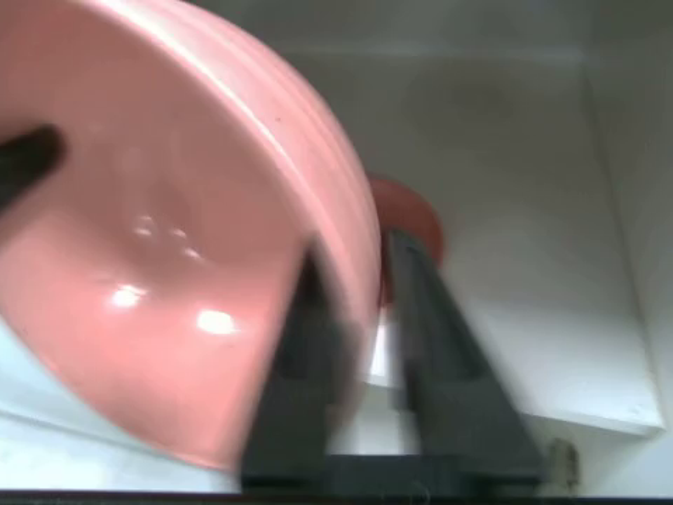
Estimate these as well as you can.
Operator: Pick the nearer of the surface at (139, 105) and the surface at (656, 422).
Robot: Closer: the surface at (139, 105)
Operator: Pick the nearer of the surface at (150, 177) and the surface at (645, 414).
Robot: Closer: the surface at (150, 177)
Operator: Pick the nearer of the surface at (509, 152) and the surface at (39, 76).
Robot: Closer: the surface at (39, 76)
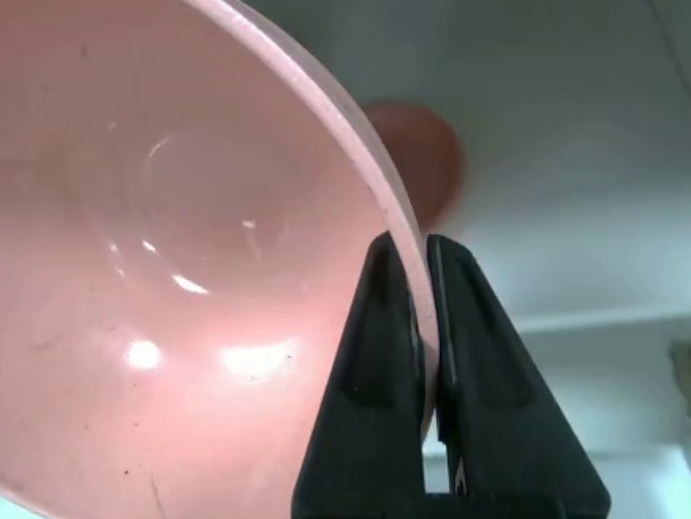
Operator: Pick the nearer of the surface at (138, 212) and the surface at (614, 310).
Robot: Closer: the surface at (138, 212)
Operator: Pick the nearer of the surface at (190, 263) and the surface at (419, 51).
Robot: Closer: the surface at (190, 263)
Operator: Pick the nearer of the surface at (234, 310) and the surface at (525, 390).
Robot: Closer: the surface at (525, 390)
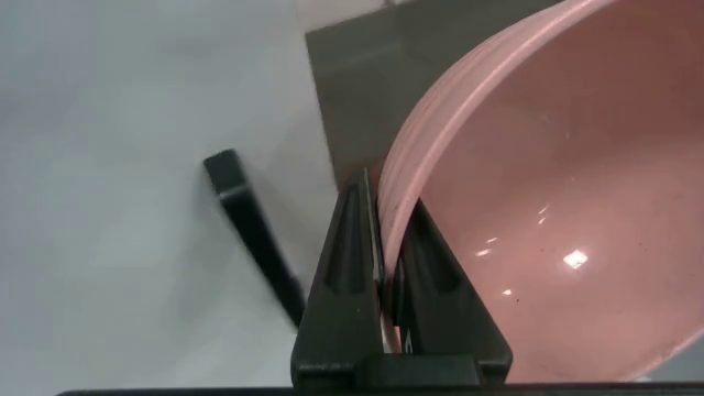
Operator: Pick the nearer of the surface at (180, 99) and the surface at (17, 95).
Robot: Closer: the surface at (17, 95)
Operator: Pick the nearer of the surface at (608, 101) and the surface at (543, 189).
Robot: Closer: the surface at (608, 101)
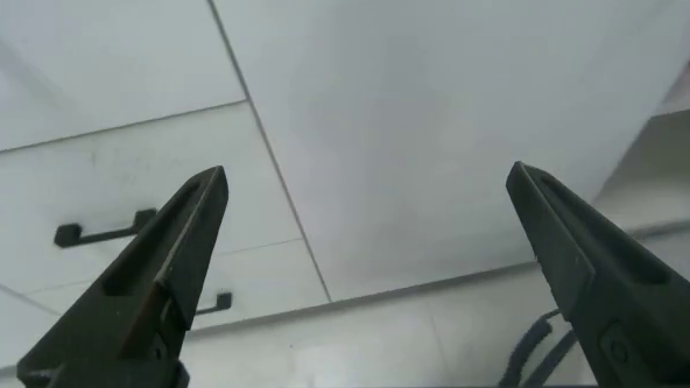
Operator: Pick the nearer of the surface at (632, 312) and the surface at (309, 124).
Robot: Closer: the surface at (632, 312)
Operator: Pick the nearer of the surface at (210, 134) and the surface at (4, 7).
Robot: Closer: the surface at (4, 7)
